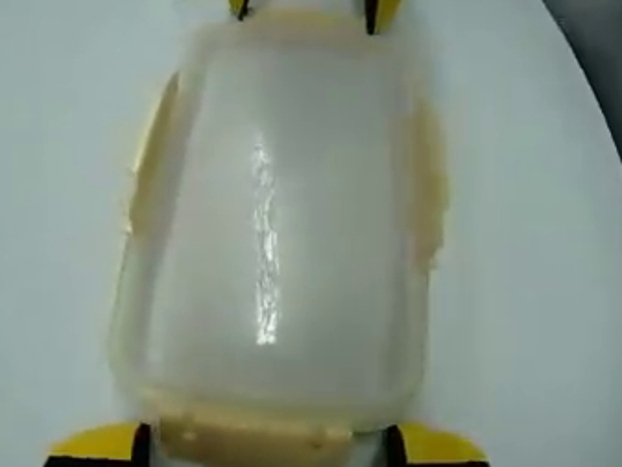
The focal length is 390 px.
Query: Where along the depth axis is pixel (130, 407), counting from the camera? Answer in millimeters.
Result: 120
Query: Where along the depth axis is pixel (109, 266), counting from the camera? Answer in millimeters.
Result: 137
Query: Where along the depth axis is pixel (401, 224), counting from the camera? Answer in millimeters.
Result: 153
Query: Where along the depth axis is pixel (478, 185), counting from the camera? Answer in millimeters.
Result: 163
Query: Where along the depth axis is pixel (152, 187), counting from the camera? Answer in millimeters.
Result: 150
